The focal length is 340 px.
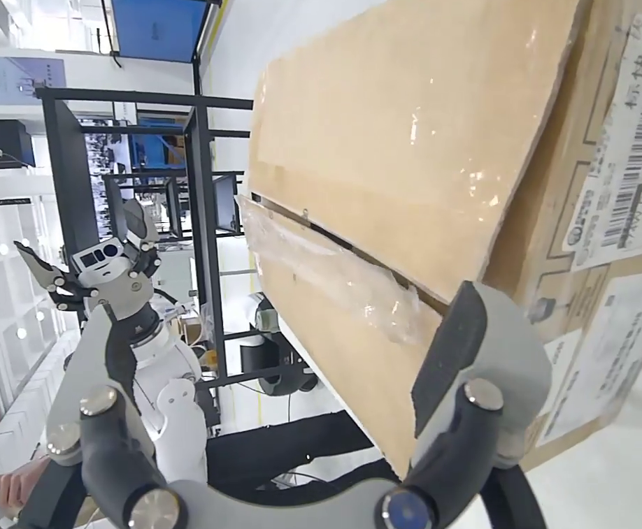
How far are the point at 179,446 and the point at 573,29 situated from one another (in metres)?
0.535

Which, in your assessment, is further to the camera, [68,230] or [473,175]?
[68,230]

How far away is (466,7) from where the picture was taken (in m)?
0.130

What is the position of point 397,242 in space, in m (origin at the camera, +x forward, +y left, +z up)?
(0.170, -0.037, 0.010)

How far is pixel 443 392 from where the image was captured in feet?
0.259

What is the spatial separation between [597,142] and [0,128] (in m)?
3.932

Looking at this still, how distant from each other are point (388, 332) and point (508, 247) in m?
0.069

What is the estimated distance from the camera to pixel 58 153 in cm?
68.5

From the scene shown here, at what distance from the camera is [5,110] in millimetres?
2610

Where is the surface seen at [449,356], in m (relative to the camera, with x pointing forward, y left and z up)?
(0.085, -0.031, -0.023)

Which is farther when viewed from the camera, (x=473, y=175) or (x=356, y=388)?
(x=356, y=388)

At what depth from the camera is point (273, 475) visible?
923 mm

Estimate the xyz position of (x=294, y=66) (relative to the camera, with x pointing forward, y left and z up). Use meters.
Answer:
(0.258, 0.021, 0.154)

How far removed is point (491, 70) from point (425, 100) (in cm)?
3.1

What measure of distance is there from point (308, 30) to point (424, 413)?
1.791m

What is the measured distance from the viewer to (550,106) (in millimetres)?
111

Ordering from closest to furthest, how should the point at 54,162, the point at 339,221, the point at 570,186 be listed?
the point at 570,186 < the point at 339,221 < the point at 54,162

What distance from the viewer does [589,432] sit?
228 millimetres

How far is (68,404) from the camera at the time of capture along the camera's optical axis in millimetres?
72

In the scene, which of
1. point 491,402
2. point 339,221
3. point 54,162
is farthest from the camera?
point 54,162

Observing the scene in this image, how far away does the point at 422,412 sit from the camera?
84mm

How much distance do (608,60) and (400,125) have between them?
7.9 cm

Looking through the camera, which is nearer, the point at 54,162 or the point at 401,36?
the point at 401,36
